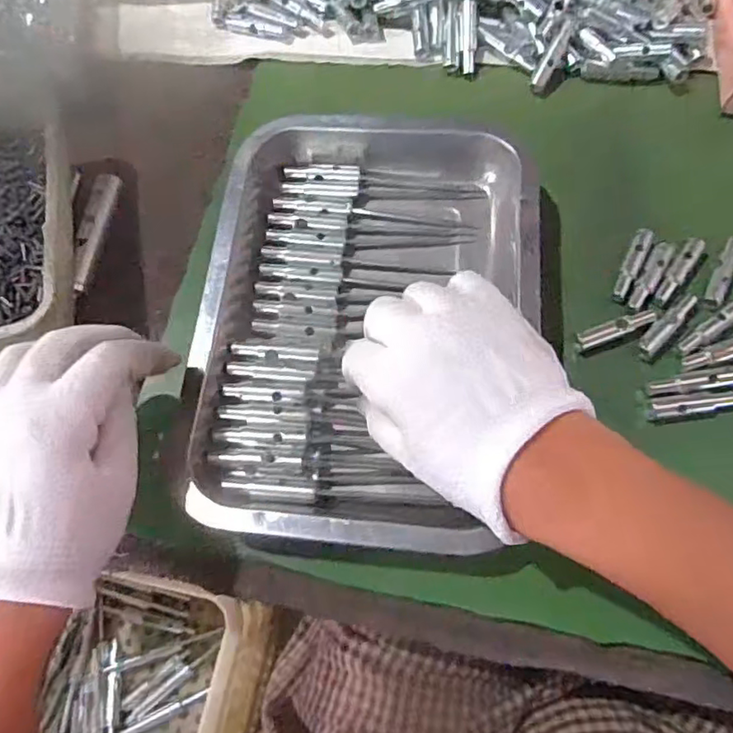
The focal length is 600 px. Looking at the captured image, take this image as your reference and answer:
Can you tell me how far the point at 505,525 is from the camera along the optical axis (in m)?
0.242

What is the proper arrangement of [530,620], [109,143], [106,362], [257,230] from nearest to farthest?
[106,362]
[530,620]
[257,230]
[109,143]

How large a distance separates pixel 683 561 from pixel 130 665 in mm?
798

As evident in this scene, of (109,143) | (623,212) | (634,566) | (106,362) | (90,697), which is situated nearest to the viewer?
(634,566)

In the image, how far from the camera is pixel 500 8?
435 millimetres

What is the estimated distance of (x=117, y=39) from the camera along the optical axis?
44.7 centimetres

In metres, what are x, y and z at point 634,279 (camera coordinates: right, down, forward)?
(0.165, -0.055, 0.363)

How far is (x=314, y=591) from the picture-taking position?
32.6 centimetres

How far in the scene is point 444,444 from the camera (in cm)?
24.5

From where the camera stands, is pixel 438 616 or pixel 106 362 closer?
pixel 106 362

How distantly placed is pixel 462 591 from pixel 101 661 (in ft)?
2.282

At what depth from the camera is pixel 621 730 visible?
1.341 ft

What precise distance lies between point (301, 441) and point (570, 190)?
0.347 metres

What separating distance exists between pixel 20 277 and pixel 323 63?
258 mm

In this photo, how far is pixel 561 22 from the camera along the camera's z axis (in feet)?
1.350

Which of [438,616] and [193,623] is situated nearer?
[438,616]

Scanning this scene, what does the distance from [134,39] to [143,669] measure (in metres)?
0.779

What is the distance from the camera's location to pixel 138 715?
80.3 cm

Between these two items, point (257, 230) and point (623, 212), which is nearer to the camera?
point (257, 230)

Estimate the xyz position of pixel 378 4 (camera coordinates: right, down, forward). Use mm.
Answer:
(9, -268, 426)

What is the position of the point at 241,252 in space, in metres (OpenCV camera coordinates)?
(-0.077, -0.071, 0.364)

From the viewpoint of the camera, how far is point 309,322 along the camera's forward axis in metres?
0.356
